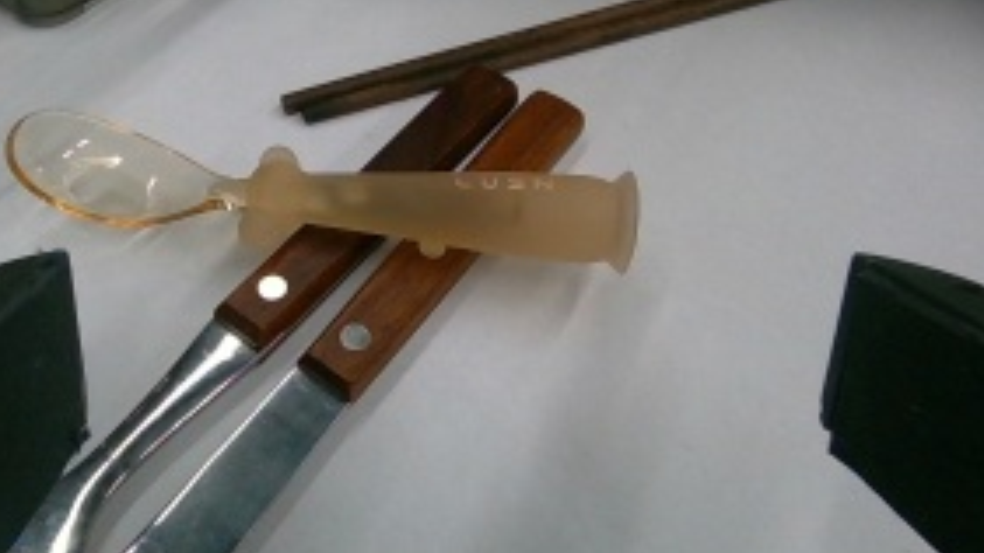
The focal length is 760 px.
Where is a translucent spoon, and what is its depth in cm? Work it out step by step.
Position in the image: (103, 173)
Edges: (9, 162), (636, 230)
Apparent span = sqrt((636 - 9)^2 + (230 - 162)^2) = 631 px
Actual span: about 12.6 cm
Depth = focal length * actual span / apparent span = 760 * 12.6 / 631 = 15.2 cm
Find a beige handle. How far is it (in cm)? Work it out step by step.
Position in the image: (516, 215)
Edges: (229, 194), (634, 222)
Apparent span = sqrt((634 - 229)^2 + (222 - 194)^2) = 406 px
Actual span: about 8.2 cm
Depth = focal length * actual span / apparent span = 760 * 8.2 / 406 = 15.3 cm
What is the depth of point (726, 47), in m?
0.227
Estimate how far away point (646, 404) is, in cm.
15.1
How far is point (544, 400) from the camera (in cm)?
15.0
